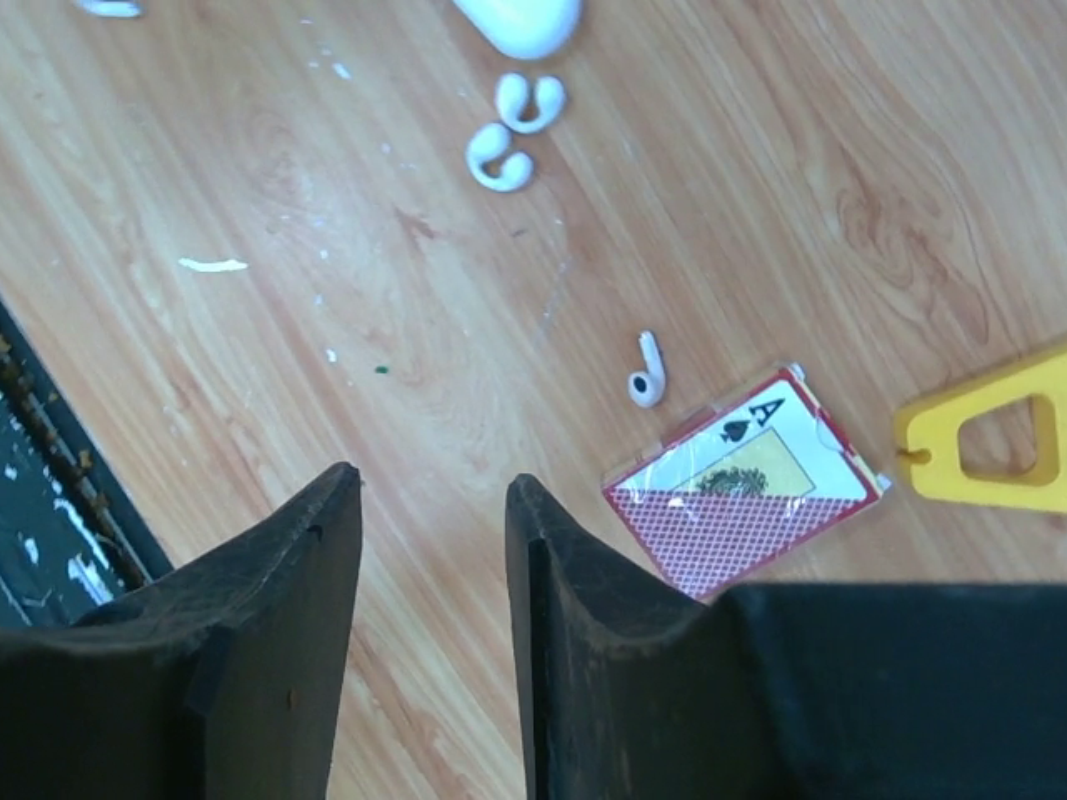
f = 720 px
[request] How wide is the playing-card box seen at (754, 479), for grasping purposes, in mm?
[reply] 91 millimeters
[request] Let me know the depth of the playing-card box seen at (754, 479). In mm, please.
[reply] About 291 millimeters.
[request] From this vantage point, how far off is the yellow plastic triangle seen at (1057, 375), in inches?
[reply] Maybe 10.6 inches.
